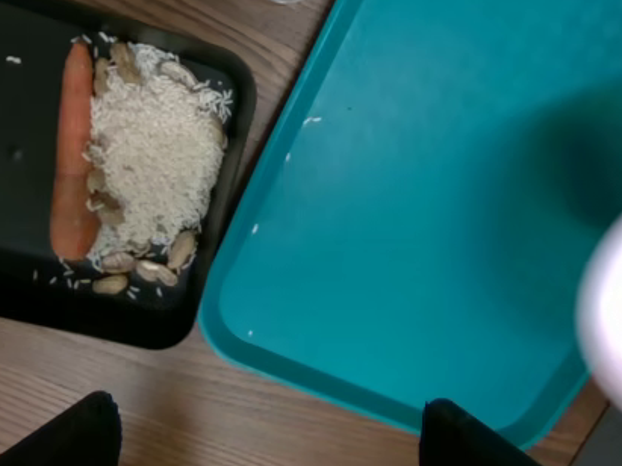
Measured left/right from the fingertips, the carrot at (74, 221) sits 117 millimeters left.
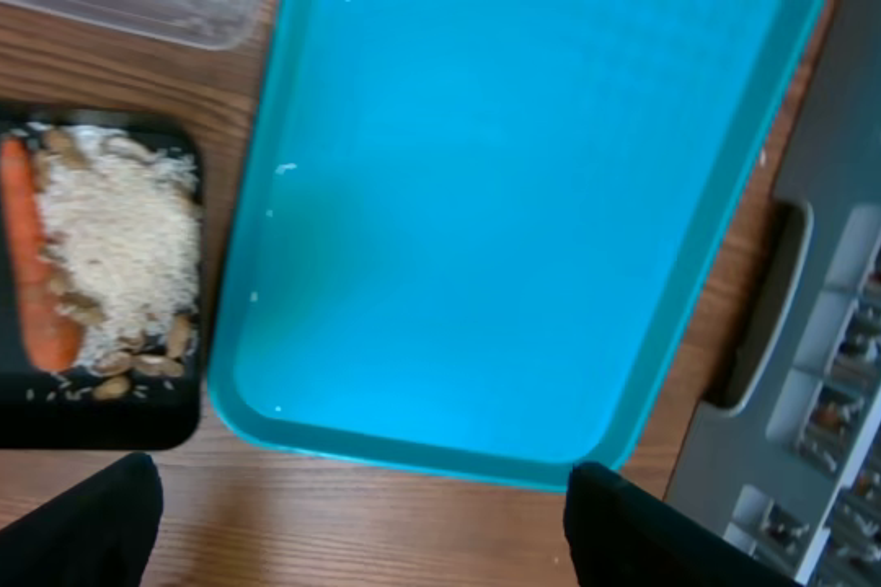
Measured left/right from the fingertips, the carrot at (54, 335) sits 169 millimeters left.
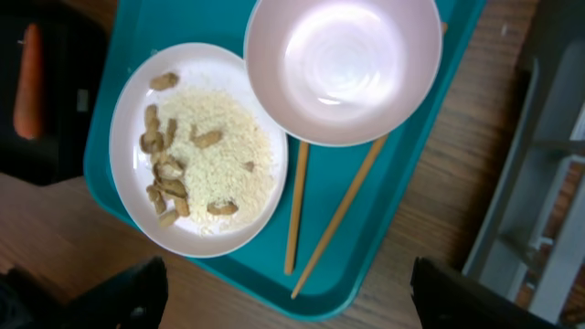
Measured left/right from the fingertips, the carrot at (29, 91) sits 289 millimeters left.
